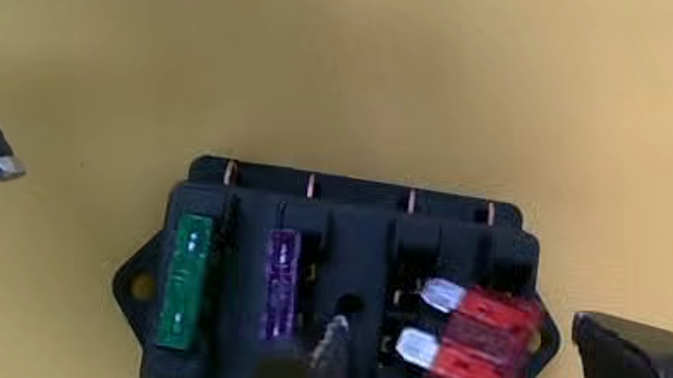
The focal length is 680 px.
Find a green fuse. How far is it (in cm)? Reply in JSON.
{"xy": [184, 289], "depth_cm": 11.2}
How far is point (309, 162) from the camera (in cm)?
13.6
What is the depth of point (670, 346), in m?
0.080
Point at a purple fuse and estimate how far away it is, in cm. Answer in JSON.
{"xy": [284, 251], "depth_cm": 11.4}
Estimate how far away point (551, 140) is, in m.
0.142
